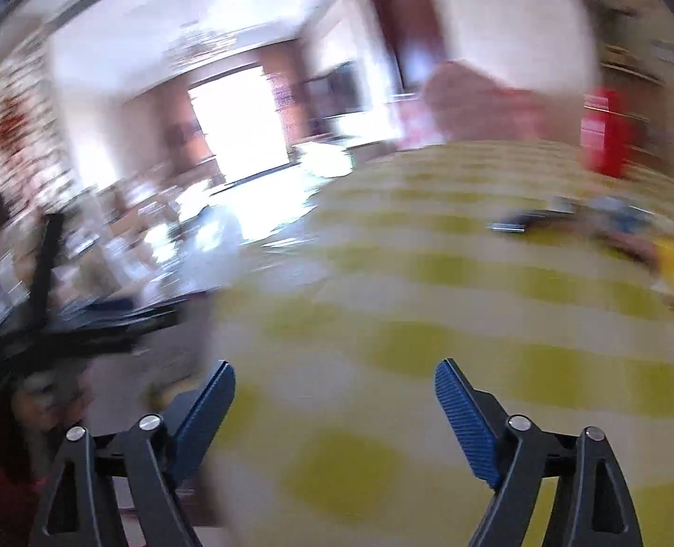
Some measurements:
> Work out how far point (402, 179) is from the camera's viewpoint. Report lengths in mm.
It's about 607 mm away.
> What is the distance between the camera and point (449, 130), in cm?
Estimated at 112.9 cm.
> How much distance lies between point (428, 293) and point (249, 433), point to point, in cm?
Roughly 20.8 cm in a straight line.
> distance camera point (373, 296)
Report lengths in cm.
29.3 cm from the camera.
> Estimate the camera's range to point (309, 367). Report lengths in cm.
23.2 cm or so.
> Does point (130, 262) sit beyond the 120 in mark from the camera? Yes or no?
No.
